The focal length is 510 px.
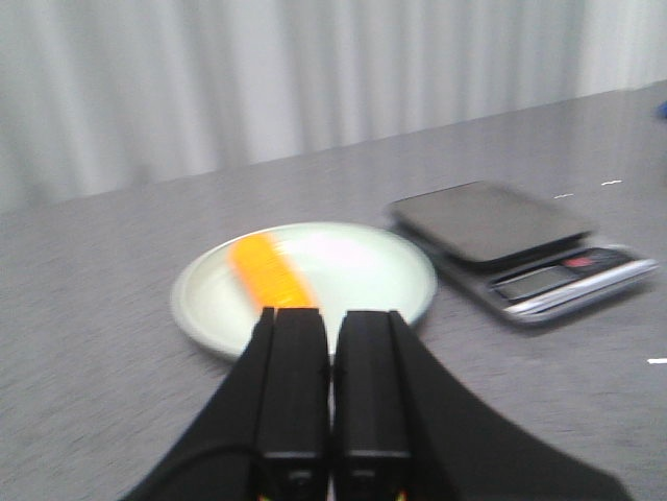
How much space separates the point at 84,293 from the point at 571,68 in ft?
3.206

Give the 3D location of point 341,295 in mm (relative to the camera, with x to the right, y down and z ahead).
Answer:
(6, 56, 416)

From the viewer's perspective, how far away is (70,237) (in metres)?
0.570

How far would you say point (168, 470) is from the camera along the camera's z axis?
0.215 ft

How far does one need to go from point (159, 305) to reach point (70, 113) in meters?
0.347

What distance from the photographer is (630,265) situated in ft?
1.324

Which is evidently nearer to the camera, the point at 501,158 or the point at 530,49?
the point at 501,158

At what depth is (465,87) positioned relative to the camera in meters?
0.936

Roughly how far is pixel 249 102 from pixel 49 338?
45.9cm

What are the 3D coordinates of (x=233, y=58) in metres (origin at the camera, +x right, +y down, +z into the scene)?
(-0.143, -0.240, 0.733)

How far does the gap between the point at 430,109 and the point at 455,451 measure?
35.34 inches

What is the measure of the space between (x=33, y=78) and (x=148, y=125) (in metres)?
0.146

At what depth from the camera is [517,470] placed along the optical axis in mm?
62

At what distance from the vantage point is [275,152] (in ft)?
2.595

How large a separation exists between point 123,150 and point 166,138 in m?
0.059

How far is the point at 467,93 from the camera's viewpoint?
0.941 metres

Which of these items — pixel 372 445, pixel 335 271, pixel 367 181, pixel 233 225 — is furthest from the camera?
pixel 367 181

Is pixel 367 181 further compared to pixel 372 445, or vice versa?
pixel 367 181

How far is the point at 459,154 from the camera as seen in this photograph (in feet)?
2.494

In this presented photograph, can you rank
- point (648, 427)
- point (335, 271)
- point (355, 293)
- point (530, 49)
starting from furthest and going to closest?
point (530, 49) > point (335, 271) > point (355, 293) > point (648, 427)

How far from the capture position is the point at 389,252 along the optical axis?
1.452ft

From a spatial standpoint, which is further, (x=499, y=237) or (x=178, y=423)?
(x=499, y=237)

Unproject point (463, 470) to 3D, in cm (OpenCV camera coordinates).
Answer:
(1.6, 2.9, 6.2)
